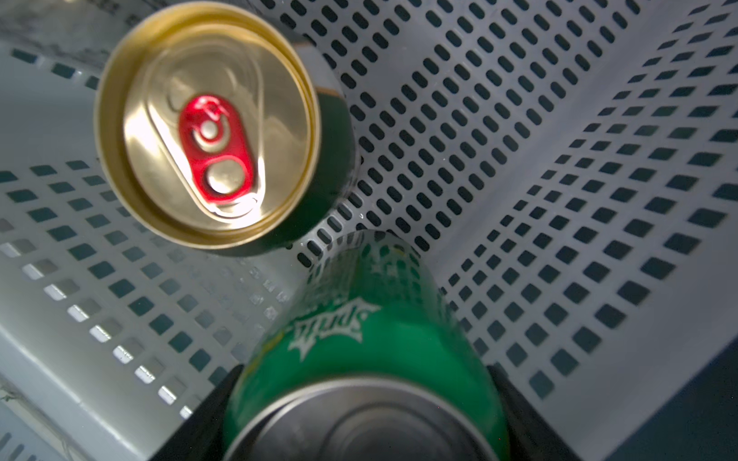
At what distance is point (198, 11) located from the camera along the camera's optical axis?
66mm

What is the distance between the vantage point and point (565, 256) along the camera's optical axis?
5.41 inches

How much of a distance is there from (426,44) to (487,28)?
0.036 meters

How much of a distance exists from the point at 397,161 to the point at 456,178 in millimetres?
38

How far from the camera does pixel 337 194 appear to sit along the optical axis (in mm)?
88

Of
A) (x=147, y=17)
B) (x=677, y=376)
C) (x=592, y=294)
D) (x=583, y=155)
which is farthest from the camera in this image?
(x=583, y=155)

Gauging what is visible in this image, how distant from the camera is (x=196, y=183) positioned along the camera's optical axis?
0.073m

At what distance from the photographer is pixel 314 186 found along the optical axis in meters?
0.075

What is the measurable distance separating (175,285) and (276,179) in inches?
3.51

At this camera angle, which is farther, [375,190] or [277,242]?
[375,190]

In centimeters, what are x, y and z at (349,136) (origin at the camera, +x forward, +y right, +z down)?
(8.4, -0.5, -2.5)

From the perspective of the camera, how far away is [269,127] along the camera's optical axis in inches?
2.81

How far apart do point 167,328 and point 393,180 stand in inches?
5.25

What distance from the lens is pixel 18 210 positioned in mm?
105

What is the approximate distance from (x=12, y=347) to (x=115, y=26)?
0.306ft

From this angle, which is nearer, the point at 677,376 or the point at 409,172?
the point at 677,376

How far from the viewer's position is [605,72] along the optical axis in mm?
180

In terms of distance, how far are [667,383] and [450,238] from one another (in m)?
0.110

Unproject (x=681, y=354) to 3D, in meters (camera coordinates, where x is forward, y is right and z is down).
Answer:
(0.097, 0.093, 0.034)

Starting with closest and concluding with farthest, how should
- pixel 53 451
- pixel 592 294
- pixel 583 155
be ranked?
pixel 592 294 < pixel 583 155 < pixel 53 451

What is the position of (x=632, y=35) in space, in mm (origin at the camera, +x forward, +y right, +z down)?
(178, 152, -106)

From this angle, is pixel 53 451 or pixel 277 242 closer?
pixel 277 242

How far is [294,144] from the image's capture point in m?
0.072
